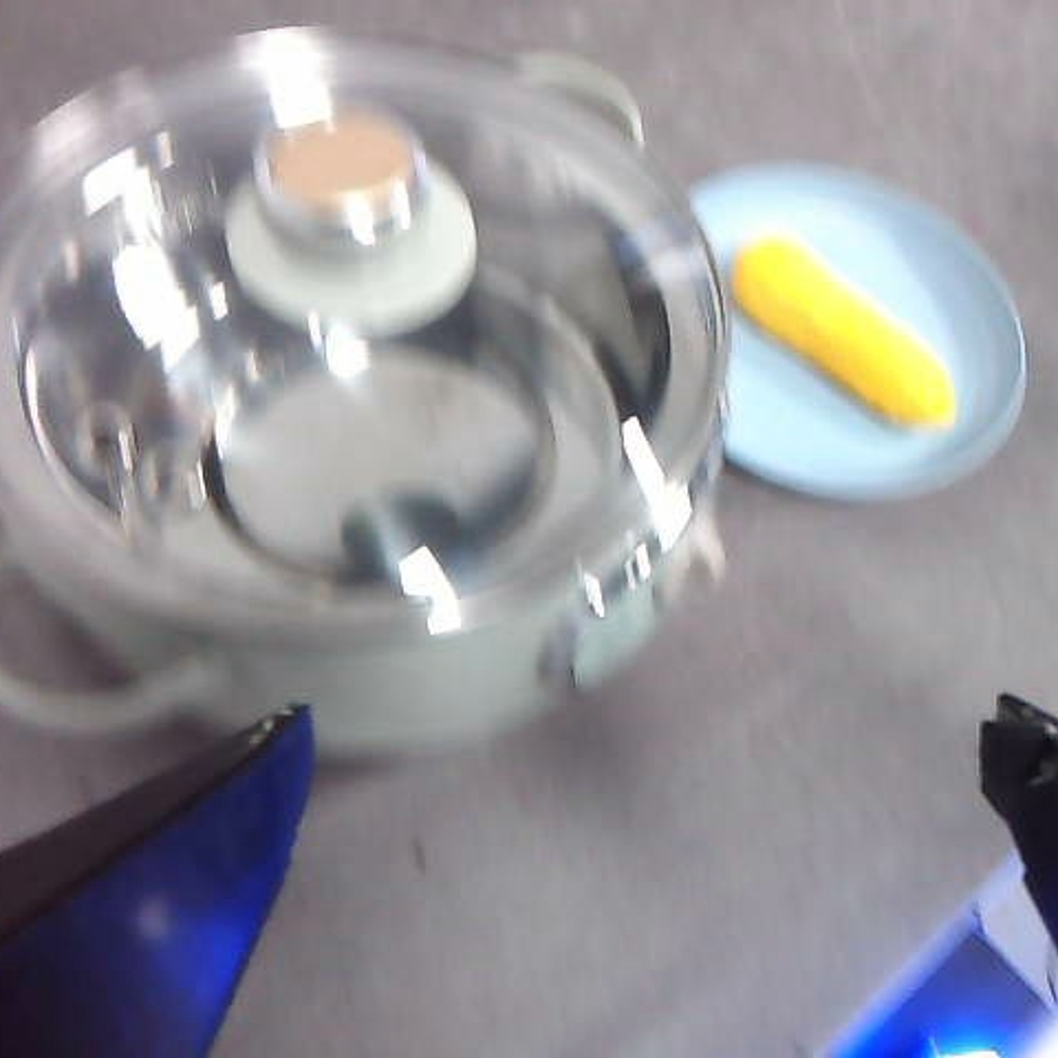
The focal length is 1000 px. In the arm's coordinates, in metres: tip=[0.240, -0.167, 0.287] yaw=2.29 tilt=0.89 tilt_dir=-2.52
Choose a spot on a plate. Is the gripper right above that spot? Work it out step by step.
Plate: pixel (979, 406)
Where the gripper would land: (567, 998)
Error right in the image ≈ 0.189 m
Error up in the image ≈ 0.263 m
Image right, in the arm's axes = (cos(yaw), sin(yaw)) = (cos(2.29), sin(2.29)) = (-0.659, 0.752)
Image up, in the arm's axes = (-sin(yaw), cos(yaw)) = (-0.752, -0.659)
Move = error right × image right + error up × image up = 0.189 × (-0.659, 0.752) + 0.263 × (-0.752, -0.659) = (-0.322, -0.031) m
New position = tip + move = (0.240, -0.167) + (-0.322, -0.031) = (-0.082, -0.198) m
Length of the move = √((-0.322)² + (-0.031)²) = 0.323 m
Lined up (within 0.02 m)? 0.323 ≥ 0.02, so no
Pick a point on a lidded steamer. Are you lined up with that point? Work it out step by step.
Lidded steamer: pixel (331, 397)
Where the gripper would land: (567, 998)
Error right in the image ≈ -0.108 m
Error up in the image ≈ 0.221 m
Image right, in the arm's axes = (cos(yaw), sin(yaw)) = (cos(2.29), sin(2.29)) = (-0.659, 0.752)
Image up, in the arm's axes = (-sin(yaw), cos(yaw)) = (-0.752, -0.659)
Move = error right × image right + error up × image up = -0.108 × (-0.659, 0.752) + 0.221 × (-0.752, -0.659) = (-0.095, -0.227) m
New position = tip + move = (0.240, -0.167) + (-0.095, -0.227) = (0.145, -0.394) m
Length of the move = √((-0.095)² + (-0.227)²) = 0.246 m
Lined up (within 0.02 m)? 0.246 ≥ 0.02, so no
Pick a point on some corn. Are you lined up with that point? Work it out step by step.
Corn: pixel (840, 331)
Where the gripper would land: (567, 998)
Error right in the image ≈ 0.117 m
Error up in the image ≈ 0.287 m
Image right, in the arm's axes = (cos(yaw), sin(yaw)) = (cos(2.29), sin(2.29)) = (-0.659, 0.752)
Image up, in the arm's axes = (-sin(yaw), cos(yaw)) = (-0.752, -0.659)
Move = error right × image right + error up × image up = 0.117 × (-0.659, 0.752) + 0.287 × (-0.752, -0.659) = (-0.293, -0.101) m
New position = tip + move = (0.240, -0.167) + (-0.293, -0.101) = (-0.053, -0.268) m
Length of the move = √((-0.293)² + (-0.101)²) = 0.310 m
Lined up (within 0.02 m)? 0.310 ≥ 0.02, so no
